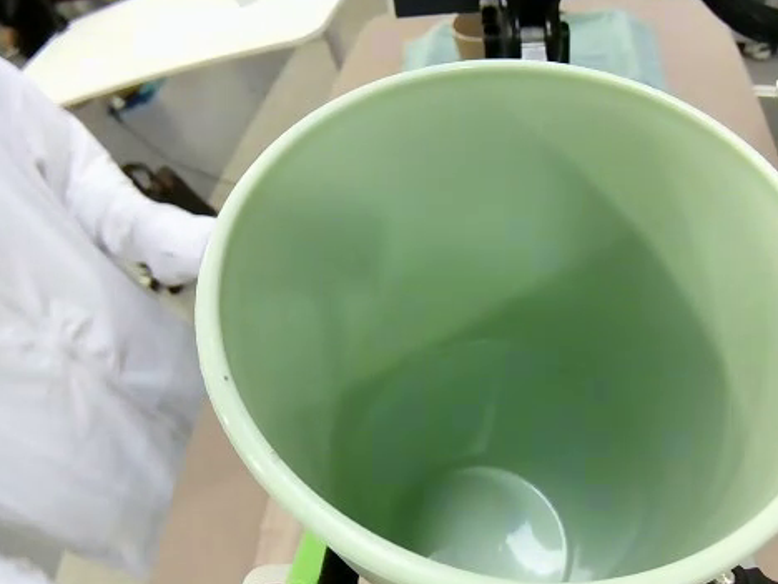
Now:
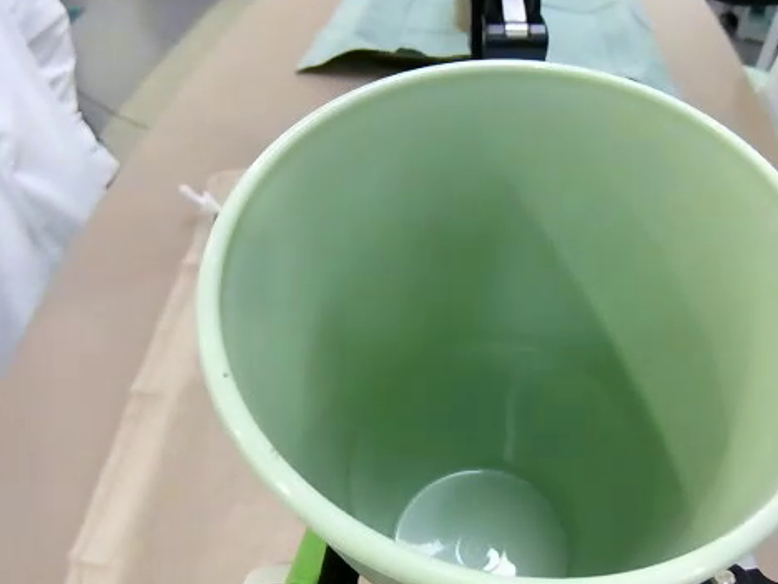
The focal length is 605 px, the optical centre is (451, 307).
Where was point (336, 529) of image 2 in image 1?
on the gripper
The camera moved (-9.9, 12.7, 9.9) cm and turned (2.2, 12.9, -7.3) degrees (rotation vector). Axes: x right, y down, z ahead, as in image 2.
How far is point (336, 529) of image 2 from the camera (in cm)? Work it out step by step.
Same point in image 1: it moves with the camera, so can't triangulate
Depth ~ 5.9 cm
